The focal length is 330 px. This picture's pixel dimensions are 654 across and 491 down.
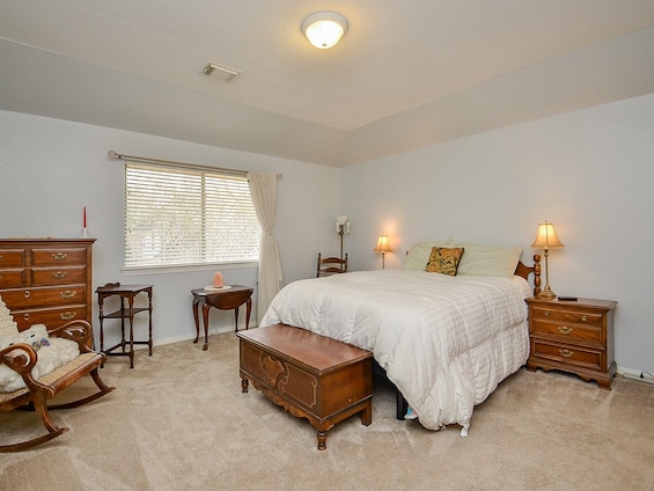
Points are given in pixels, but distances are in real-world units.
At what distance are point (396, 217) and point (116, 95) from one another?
11.4 feet

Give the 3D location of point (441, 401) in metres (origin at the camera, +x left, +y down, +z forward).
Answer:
(-0.66, 0.90, 1.95)

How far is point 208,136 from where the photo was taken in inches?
155

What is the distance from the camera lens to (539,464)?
1.73 meters

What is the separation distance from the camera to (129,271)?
11.8 ft

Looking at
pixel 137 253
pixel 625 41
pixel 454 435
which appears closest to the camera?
pixel 454 435

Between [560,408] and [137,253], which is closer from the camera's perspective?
[560,408]

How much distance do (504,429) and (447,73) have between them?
8.98 ft

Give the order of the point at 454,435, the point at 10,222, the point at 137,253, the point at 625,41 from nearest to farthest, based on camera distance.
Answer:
1. the point at 454,435
2. the point at 625,41
3. the point at 10,222
4. the point at 137,253

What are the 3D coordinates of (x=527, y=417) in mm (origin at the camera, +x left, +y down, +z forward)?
(-1296, 1114, 2182)

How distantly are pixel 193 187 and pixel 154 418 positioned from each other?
2647 mm

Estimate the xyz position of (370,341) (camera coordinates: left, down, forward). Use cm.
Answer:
(-28, 61, 214)

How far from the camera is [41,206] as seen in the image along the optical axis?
312cm

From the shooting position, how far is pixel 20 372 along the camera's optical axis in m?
1.86

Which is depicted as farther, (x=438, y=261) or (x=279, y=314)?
(x=438, y=261)

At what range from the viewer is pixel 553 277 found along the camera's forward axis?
3259 millimetres

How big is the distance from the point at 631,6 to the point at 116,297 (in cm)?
483

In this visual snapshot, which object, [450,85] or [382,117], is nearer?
[450,85]

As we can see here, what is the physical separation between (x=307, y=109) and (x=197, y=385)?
295cm

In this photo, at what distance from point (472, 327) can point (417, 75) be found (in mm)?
2158

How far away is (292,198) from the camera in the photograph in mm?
4890

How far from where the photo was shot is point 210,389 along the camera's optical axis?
2620 mm

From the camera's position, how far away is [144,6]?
206cm
